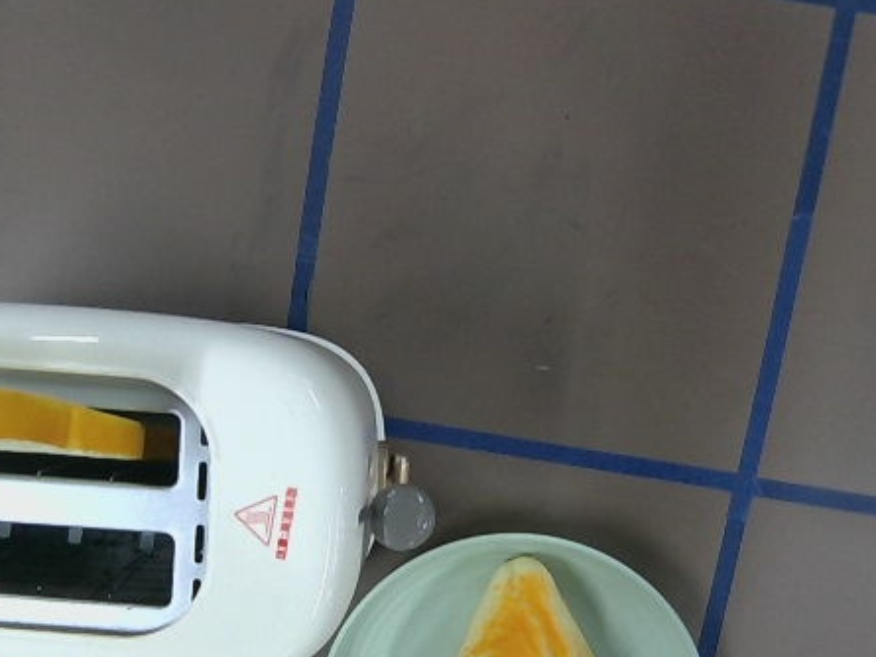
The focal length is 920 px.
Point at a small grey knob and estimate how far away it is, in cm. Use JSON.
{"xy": [402, 514], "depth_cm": 33.2}
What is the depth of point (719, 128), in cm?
44.3
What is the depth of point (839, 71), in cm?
43.8
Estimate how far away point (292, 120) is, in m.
0.449
